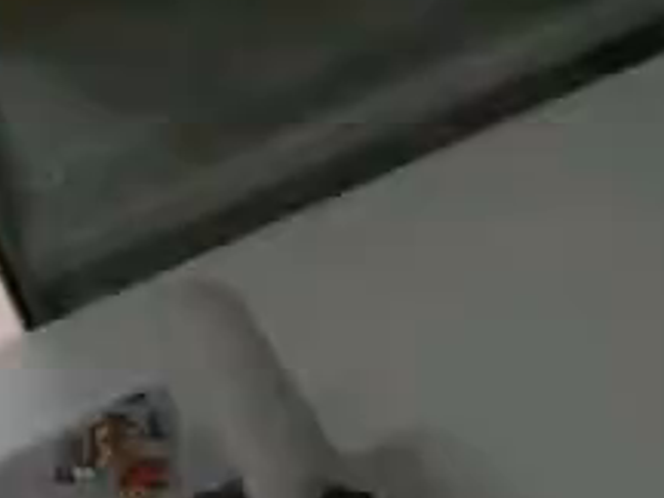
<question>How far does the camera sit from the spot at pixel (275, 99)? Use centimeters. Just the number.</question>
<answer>138.2</answer>
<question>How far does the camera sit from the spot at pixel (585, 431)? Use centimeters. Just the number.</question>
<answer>28.4</answer>
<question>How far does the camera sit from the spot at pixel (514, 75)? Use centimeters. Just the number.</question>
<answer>119.6</answer>
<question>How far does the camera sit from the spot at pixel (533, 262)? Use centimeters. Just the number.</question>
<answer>40.6</answer>
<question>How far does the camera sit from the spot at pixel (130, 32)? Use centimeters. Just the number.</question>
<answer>142.2</answer>
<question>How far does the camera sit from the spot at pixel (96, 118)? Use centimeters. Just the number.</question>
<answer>142.9</answer>
